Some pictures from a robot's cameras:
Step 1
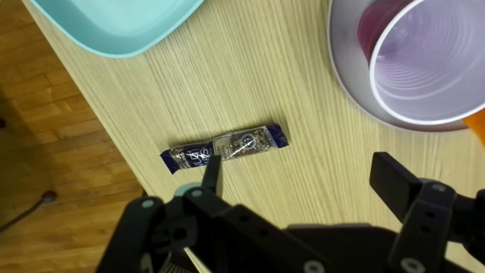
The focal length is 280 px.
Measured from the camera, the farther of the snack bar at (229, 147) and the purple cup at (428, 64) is the snack bar.
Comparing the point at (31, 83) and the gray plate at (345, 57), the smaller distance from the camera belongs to the gray plate at (345, 57).
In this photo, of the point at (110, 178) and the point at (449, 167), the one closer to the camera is the point at (449, 167).
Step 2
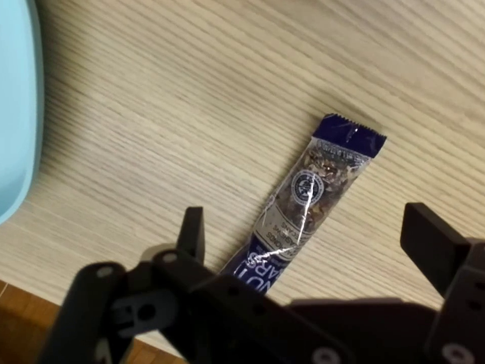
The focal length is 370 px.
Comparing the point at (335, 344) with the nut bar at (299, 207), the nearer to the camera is the point at (335, 344).
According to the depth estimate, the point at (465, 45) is 19.9 cm from the camera.
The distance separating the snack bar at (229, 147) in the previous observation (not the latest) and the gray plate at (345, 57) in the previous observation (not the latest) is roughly 16.7 cm.
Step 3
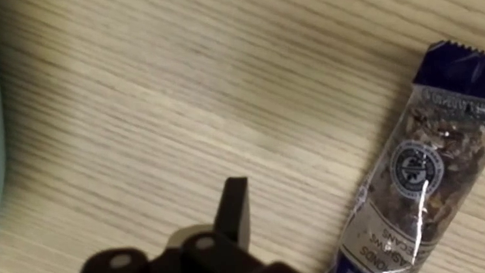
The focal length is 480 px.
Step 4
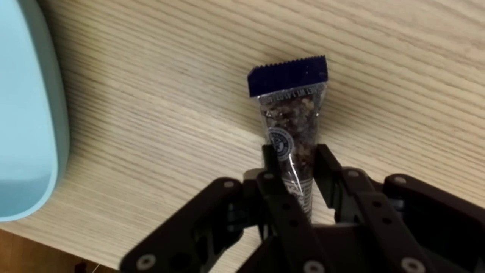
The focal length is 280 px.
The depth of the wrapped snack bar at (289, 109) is 14.4 cm.
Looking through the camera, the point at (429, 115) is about 16.7 cm away.
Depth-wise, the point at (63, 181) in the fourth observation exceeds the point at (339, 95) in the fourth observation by 4.4 cm.
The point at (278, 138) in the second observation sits 22.1 cm from the camera.
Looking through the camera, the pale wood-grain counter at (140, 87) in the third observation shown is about 18.9 cm away.
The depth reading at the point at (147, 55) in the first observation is 31.7 cm.
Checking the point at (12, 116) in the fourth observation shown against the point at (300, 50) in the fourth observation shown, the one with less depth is the point at (300, 50) in the fourth observation shown.
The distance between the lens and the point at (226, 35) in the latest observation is 16.1 cm.
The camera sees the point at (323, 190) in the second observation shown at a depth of 21.2 cm.
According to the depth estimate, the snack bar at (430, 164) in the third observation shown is 15.6 cm from the camera.
